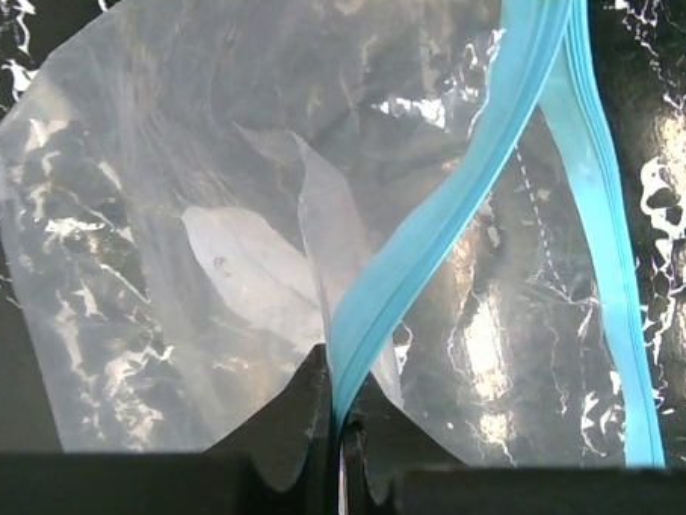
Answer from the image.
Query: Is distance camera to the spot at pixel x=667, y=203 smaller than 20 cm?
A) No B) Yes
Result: A
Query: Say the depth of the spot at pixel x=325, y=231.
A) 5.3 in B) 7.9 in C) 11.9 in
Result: C
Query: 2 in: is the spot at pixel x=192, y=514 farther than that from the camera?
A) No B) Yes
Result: A
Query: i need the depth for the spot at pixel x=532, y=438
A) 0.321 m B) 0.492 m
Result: A
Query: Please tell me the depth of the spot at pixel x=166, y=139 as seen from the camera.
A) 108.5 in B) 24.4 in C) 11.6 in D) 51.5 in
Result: C
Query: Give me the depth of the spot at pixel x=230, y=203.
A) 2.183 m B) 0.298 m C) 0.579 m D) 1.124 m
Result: B
